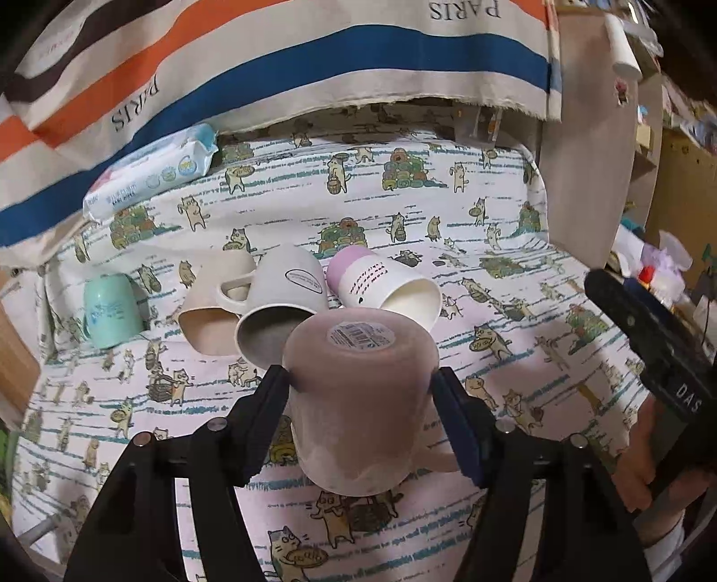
Tell me the distance from the viewpoint to the white-and-pink cup @ (386,287).

21.6 centimeters

Judging by depth only, is the wipes pack @ (153,170) nearer to the viewer than the pink mug @ (359,394)?

nope

Distance of pixel (355,71) relative to the cat-print cloth @ (516,358)?

36.6 centimeters

Depth comparison between pixel (355,71) and pixel (497,403): which is farther?

pixel (355,71)

When you look at this photo, can you tell me which of the two, the cat-print cloth @ (516,358) or pixel (258,161), is positioned farther away from the camera that took it?

pixel (258,161)

Please compute the straight-line distance between pixel (467,478) and the white-and-pink cup @ (386,287).

16.1 centimeters

Report the depth value at pixel (371,397).

10.1 centimeters

